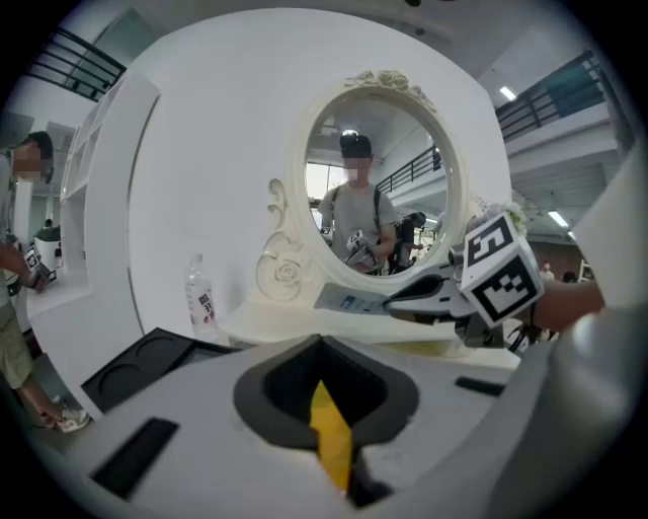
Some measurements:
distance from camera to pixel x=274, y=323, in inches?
I'd estimate 12.3in.
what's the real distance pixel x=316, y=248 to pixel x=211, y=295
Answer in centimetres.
The distance is about 27.8cm.
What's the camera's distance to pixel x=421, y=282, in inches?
The camera is 8.0in from pixel x=421, y=282.
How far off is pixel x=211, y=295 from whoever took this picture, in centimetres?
Its depth is about 31.2cm.
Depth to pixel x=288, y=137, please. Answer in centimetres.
It's roughly 31.5cm from the lens.
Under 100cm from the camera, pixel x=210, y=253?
Yes.
